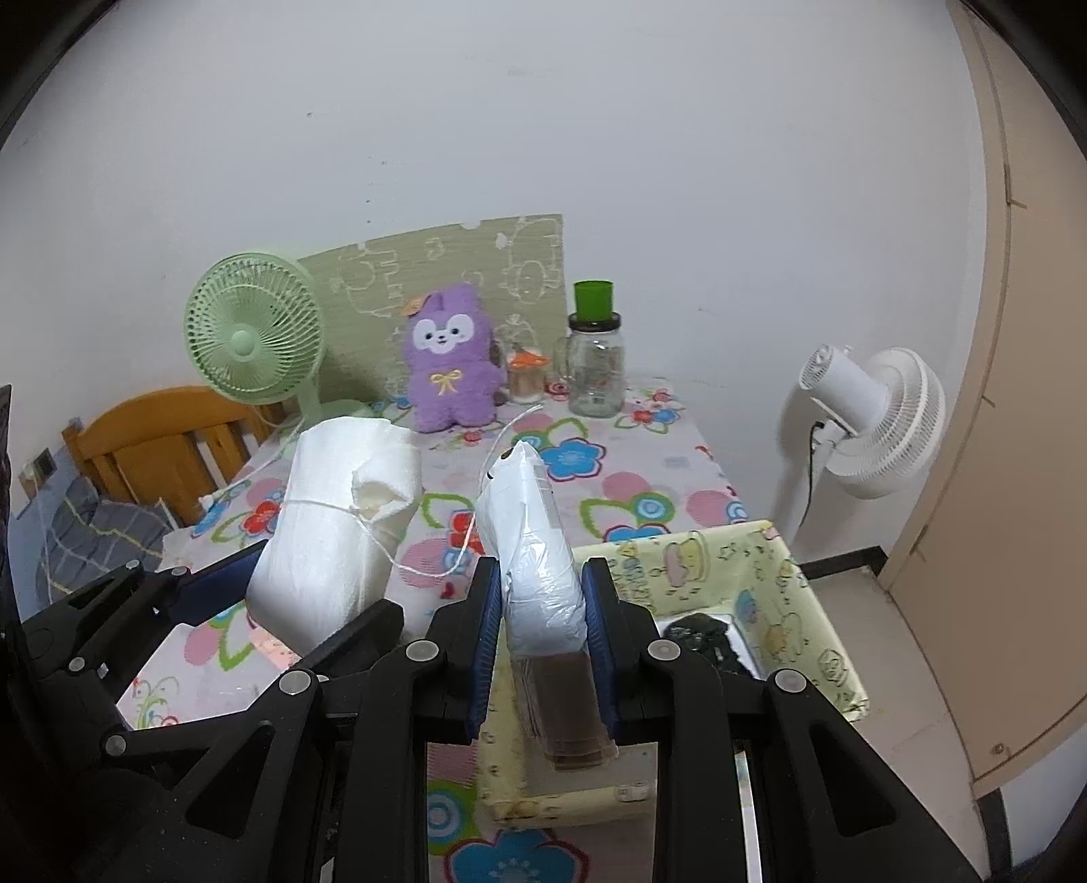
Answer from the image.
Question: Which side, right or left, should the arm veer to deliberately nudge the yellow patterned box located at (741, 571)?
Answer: Right.

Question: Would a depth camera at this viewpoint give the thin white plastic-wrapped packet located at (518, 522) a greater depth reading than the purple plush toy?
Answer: No.

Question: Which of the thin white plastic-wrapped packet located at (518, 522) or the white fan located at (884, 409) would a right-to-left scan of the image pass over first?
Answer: The white fan.

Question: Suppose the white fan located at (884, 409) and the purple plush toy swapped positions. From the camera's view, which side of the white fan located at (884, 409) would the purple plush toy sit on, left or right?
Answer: Right.

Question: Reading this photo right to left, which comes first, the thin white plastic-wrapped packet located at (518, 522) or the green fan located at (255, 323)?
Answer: The thin white plastic-wrapped packet.

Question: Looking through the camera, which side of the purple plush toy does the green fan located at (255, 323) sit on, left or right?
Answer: Left.

